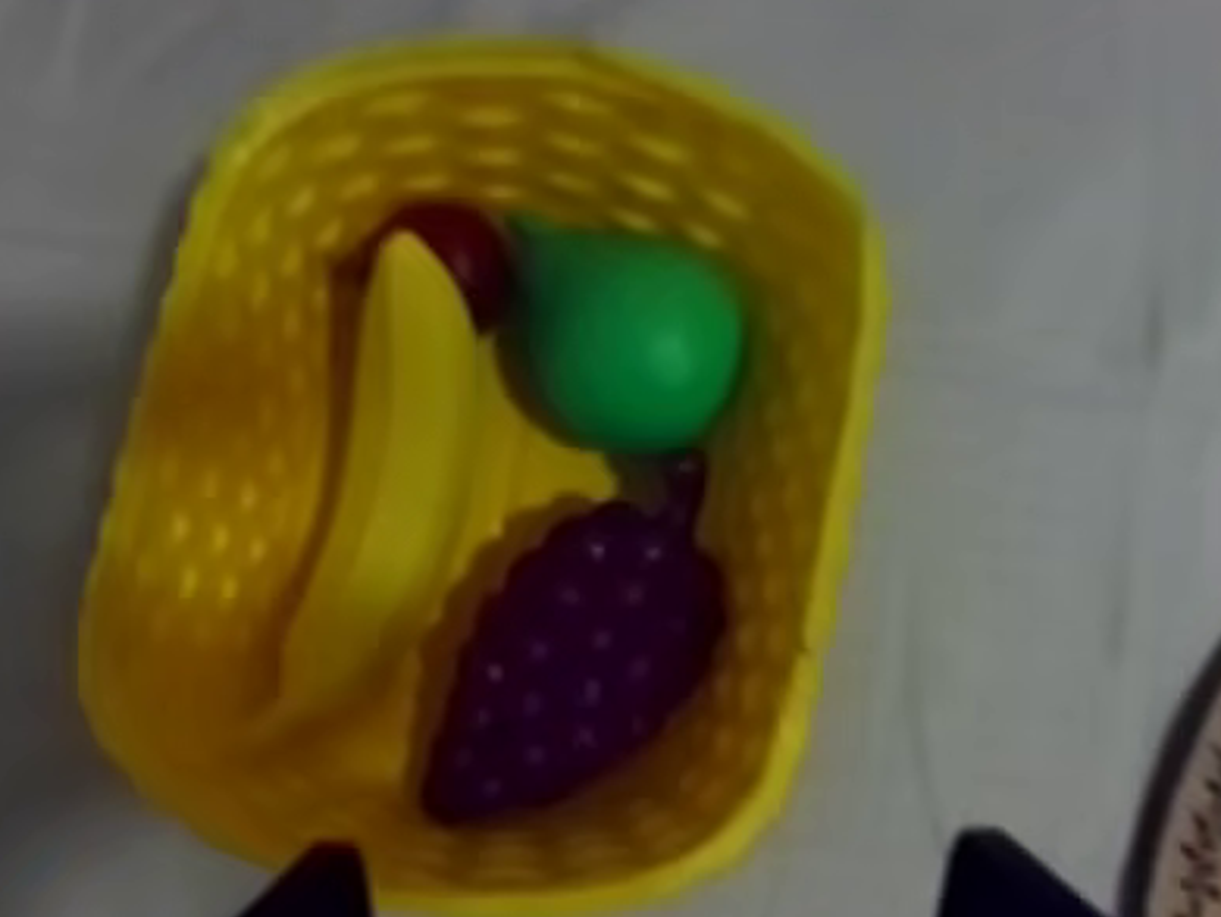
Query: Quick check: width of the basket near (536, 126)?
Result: I'd estimate 18.7 cm.
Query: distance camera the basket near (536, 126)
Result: 33.1 cm or so.
